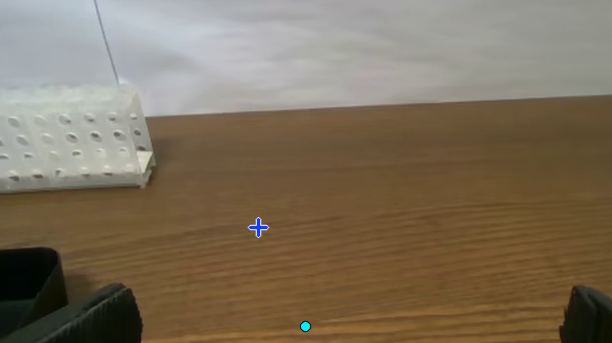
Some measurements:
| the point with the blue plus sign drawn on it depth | 41.2 centimetres |
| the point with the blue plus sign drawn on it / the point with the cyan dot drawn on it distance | 12.3 centimetres |
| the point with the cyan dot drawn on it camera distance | 31.3 centimetres |
